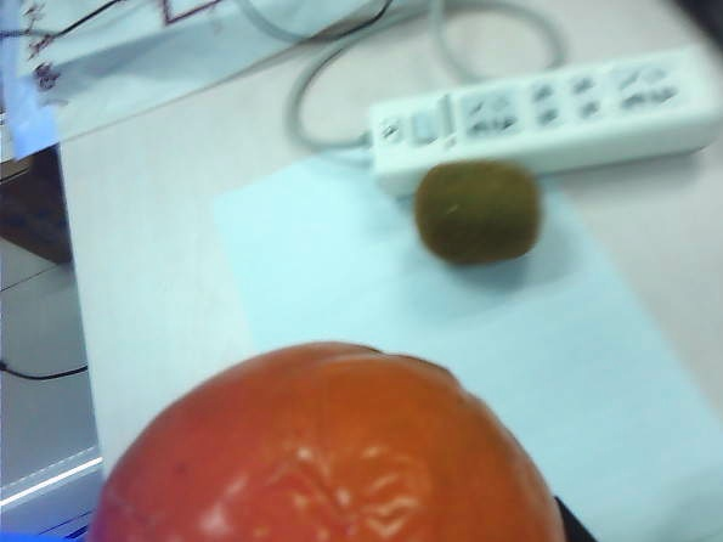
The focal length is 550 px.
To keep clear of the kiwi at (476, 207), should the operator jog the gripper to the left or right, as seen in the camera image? left
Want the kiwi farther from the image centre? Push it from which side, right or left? left
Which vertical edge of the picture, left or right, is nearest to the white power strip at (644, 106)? right
